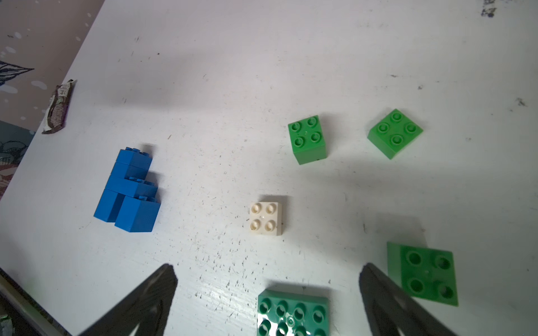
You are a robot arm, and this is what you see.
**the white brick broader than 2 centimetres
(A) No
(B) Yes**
(B)

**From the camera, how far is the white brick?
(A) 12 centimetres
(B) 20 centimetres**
(B)

